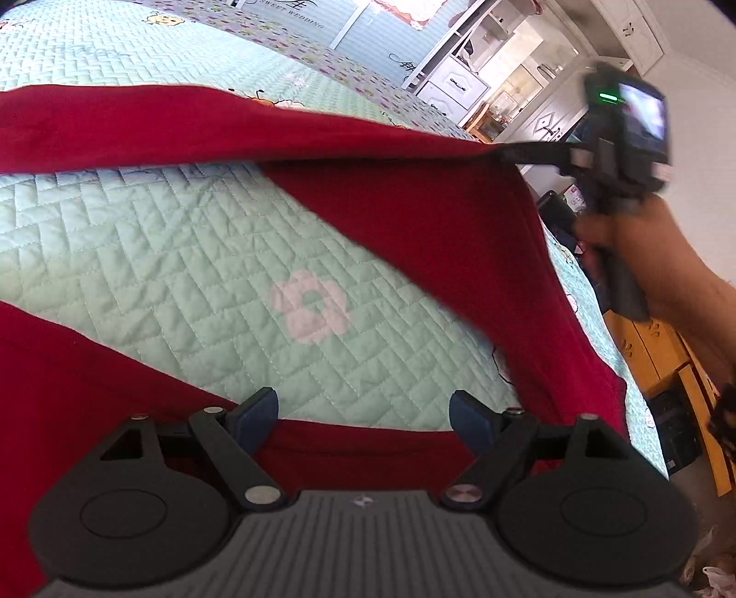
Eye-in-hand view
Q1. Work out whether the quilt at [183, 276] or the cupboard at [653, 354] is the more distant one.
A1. cupboard

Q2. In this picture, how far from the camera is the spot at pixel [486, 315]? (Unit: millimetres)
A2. 272

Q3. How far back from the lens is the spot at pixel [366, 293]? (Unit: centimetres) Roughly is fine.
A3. 24

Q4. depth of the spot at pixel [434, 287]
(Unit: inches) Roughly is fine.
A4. 11

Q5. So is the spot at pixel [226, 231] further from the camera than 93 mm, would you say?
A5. Yep

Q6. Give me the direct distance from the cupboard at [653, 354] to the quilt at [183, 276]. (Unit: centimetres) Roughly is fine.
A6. 148

